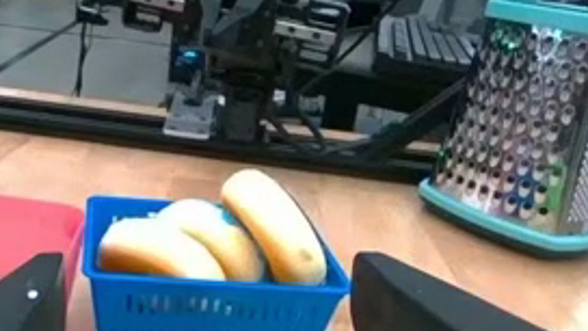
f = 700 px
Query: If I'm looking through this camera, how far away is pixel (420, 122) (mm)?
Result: about 822 mm
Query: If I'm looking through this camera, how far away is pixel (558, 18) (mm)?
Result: about 632 mm
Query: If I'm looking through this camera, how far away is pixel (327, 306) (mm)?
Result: about 408 mm
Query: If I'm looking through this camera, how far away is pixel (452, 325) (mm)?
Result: about 85 mm
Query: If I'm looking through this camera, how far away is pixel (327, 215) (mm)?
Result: about 666 mm
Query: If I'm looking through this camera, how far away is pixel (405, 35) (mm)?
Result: about 1202 mm
